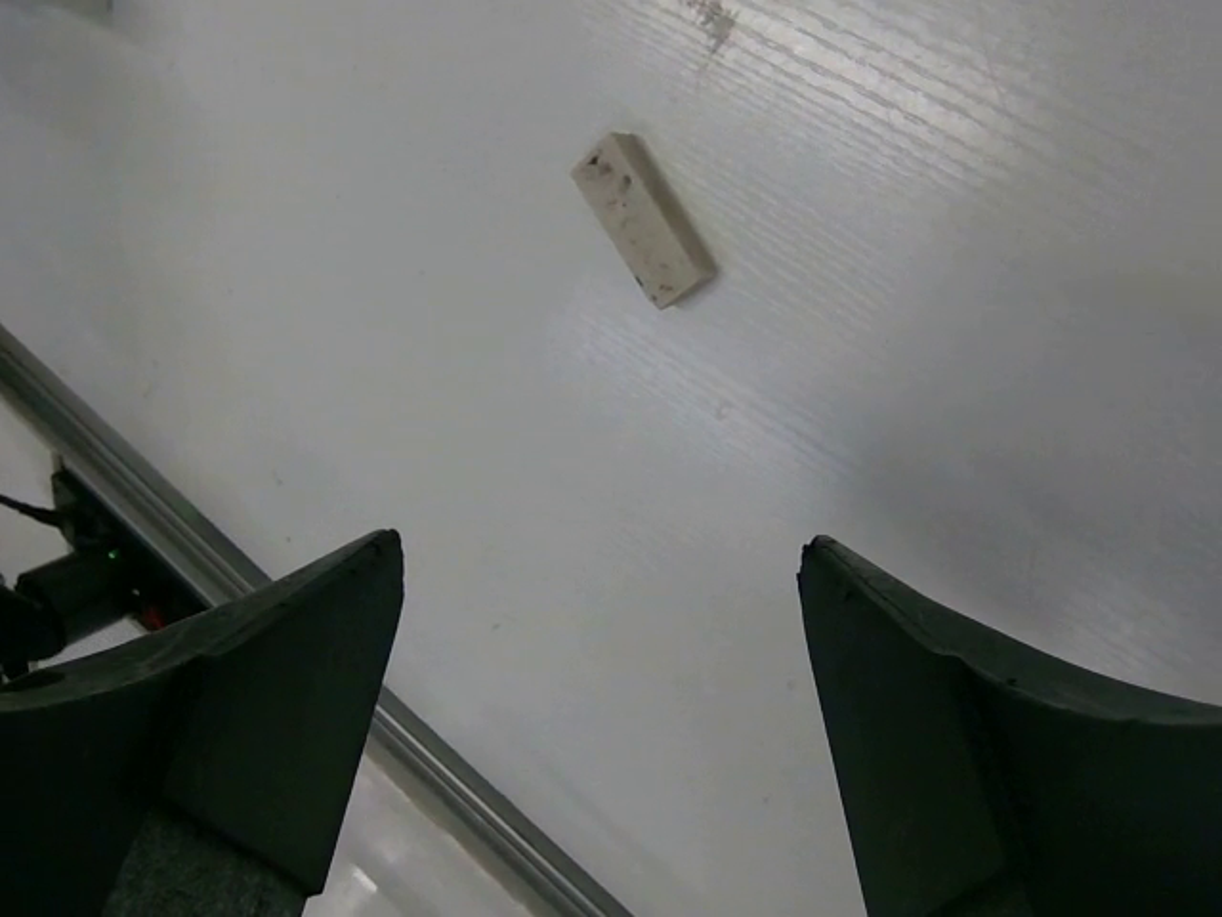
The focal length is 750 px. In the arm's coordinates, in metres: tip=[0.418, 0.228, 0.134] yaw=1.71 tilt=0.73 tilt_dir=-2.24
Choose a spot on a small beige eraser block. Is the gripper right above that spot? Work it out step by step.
Small beige eraser block: pixel (617, 176)
Where the gripper would land: (801, 404)
Error right in the image: about -0.061 m
Error up in the image: about 0.068 m
Image right, in the arm's axes = (cos(yaw), sin(yaw)) = (cos(1.71), sin(1.71)) = (-0.139, 0.990)
Image up, in the arm's axes = (-sin(yaw), cos(yaw)) = (-0.990, -0.139)
Move = error right * image right + error up * image up = -0.061 * (-0.139, 0.990) + 0.068 * (-0.990, -0.139) = (-0.059, -0.070) m
New position = tip + move = (0.418, 0.228) + (-0.059, -0.070) = (0.359, 0.158) m
Distance to move = sqrt((-0.059)^2 + (-0.070)^2) = 0.092 m
Lined up (within 0.02 m)? 0.092 >= 0.02, so no
